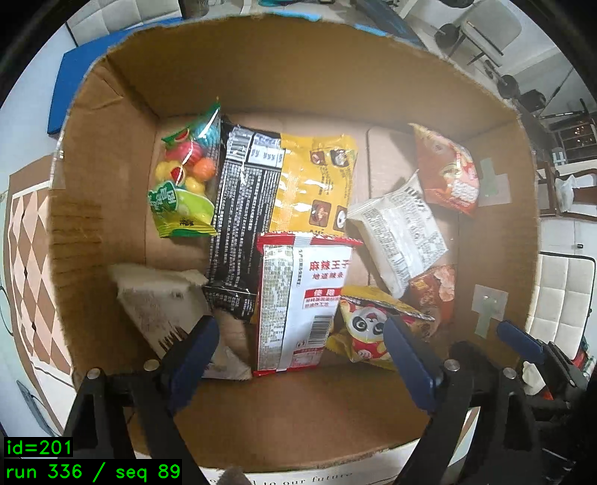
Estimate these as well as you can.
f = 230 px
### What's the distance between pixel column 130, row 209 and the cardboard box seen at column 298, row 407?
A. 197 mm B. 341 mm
A.

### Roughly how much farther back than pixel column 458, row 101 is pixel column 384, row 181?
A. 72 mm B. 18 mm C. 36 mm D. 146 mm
A.

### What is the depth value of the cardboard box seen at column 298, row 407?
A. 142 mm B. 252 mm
A.

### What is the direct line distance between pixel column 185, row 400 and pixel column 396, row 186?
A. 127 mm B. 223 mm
B.

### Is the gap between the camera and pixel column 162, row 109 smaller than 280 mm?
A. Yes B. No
A.

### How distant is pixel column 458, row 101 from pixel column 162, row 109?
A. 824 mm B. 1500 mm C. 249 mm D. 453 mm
C.

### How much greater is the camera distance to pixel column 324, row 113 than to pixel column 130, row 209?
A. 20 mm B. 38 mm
B.

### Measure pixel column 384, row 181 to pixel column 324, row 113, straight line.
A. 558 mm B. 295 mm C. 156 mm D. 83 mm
D.

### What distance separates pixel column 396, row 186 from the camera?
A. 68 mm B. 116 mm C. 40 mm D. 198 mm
D.

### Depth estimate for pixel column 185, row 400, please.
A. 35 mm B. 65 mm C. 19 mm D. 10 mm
B.

